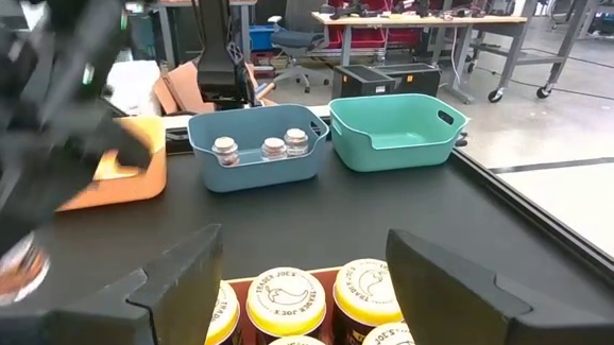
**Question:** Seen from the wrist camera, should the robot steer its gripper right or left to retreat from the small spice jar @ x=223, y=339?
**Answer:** Right

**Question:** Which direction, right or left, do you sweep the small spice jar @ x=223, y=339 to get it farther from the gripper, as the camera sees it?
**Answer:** Left

